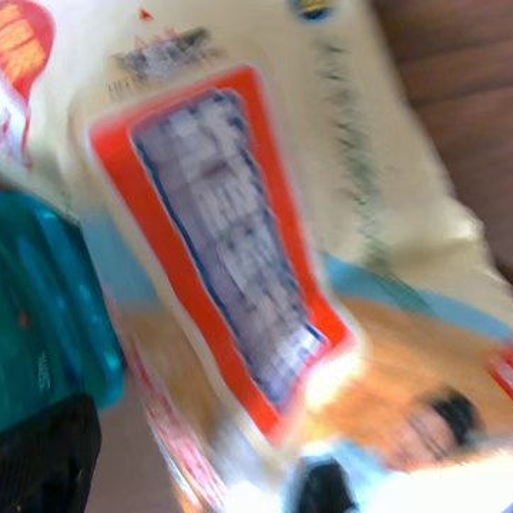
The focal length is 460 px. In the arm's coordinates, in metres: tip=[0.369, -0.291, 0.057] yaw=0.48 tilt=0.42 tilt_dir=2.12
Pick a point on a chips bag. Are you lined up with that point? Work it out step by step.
Chips bag: pixel (342, 356)
Going straight down, the gripper lands at: (309, 386)
Offset right in the picture ≈ 0.009 m
Offset up in the picture ≈ 0.007 m
Picture right, in the arm's axes = (cos(yaw), sin(yaw)) = (cos(0.48), sin(0.48)) = (0.887, 0.462)
Picture up, in the arm's axes = (-sin(yaw), cos(yaw)) = (-0.462, 0.887)
Move = offset right · picture right + offset up · picture up = 0.009 · (0.887, 0.462) + 0.007 · (-0.462, 0.887) = (0.005, 0.010) m
New position = tip + move = (0.369, -0.291) + (0.005, 0.010) = (0.374, -0.281) m
Distance to move = √(0.005² + 0.010²) = 0.011 m
Lined up (within 0.02 m)? 0.011 < 0.02, so yes
